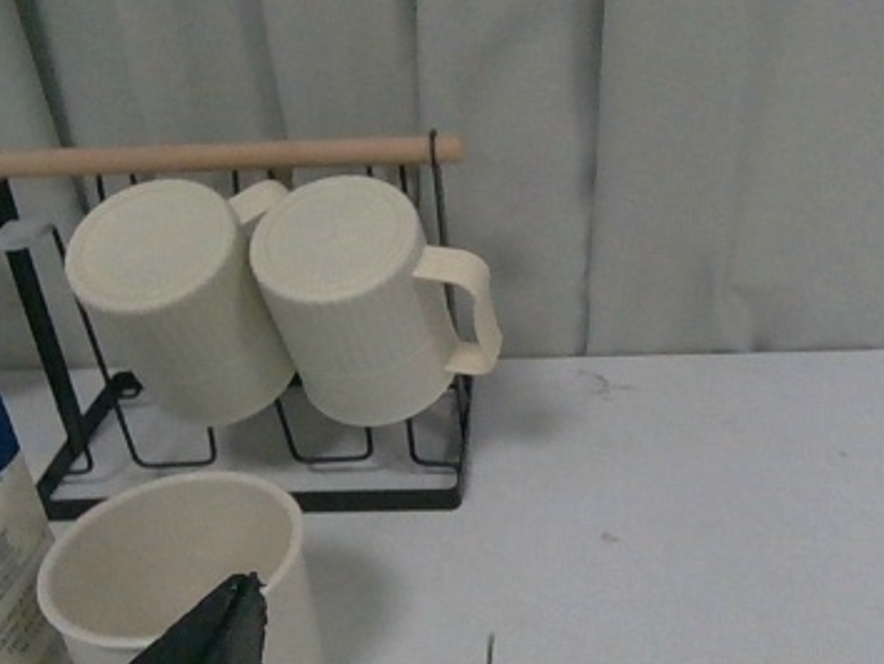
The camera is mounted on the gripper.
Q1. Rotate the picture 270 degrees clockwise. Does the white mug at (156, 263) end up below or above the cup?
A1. below

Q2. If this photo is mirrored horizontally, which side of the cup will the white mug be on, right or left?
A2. right

